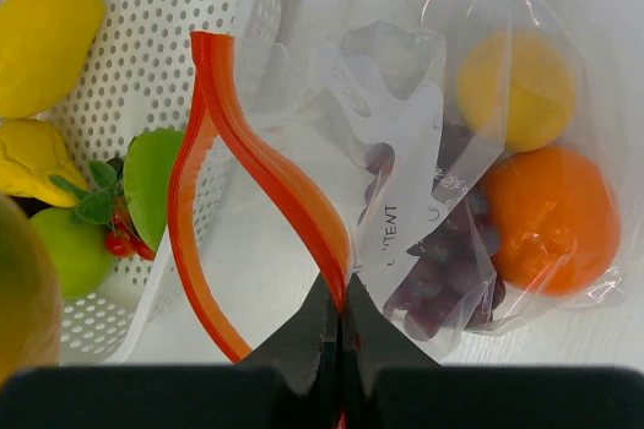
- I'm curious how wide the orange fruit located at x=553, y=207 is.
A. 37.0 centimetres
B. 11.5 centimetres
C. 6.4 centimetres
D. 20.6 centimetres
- C
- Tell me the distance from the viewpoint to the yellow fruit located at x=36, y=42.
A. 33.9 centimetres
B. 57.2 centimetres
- A
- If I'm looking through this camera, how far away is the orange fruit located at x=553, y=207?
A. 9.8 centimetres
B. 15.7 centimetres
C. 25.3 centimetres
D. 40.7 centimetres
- C
